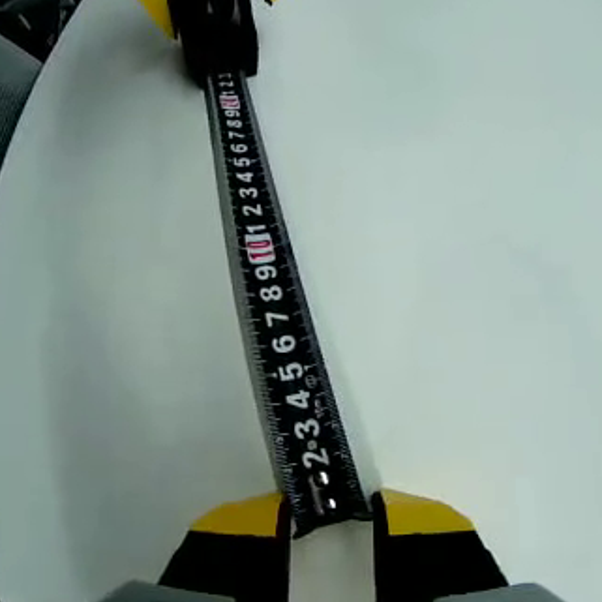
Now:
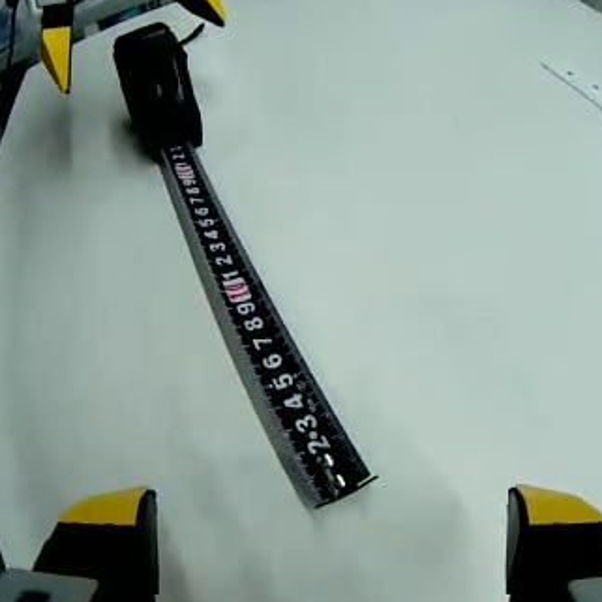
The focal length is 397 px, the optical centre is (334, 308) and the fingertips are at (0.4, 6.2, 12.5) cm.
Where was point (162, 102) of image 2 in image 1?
[214, 21]
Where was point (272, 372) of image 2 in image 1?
[281, 357]
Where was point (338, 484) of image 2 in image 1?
[328, 507]
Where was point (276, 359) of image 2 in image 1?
[289, 341]
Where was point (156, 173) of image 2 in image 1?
[200, 100]
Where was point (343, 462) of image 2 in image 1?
[339, 485]
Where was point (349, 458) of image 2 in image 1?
[348, 482]
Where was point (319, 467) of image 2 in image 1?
[310, 487]
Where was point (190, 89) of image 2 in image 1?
[248, 10]
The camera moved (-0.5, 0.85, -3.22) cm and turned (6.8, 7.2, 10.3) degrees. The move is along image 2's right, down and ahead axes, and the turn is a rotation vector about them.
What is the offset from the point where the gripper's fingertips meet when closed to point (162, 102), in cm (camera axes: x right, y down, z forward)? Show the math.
Same point in image 1: (214, 21)
Lens distortion: too large to triangulate
Estimated depth ≈ 21.1 cm
Right of the camera ≈ -10.9 cm
Down from the camera ≈ -13.1 cm
From the fingertips = (right, down, depth) − fingertips = (-10.9, -13.1, 21.1) − (0.4, 6.2, 12.5) = (-11.3, -19.3, 8.6) cm
Between the fingers? no
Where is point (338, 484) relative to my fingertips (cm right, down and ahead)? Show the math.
Same point in image 1: (328, 507)
Lens distortion: large, but it mostly cancels out here
Corrected for the turn = (328, 507) rotated by (-6.8, -7.2, -10.3) degrees = (319, 573)
Shift in y = 573 − 484 = 89 px
Pixels from centre = 573 − 308 = 265 px
Depth = (focal length × move down − pixels from centre × move ahead) ÷ shift = (397 × 0.85 − 265 × (-3.22)) ÷ 89 = (337.45 − (-853.3)) ÷ 89 = 1190.75 ÷ 89 = 13.4 cm
Right of the camera ≈ 0.2 cm
Down from the camera ≈ 6.4 cm
From the fingertips = (right, down, depth) − fingertips = (0.2, 6.4, 13.4) − (0.4, 6.2, 12.5) = (-0.2, 0.2, 0.9) cm
Between the fingers? maybe
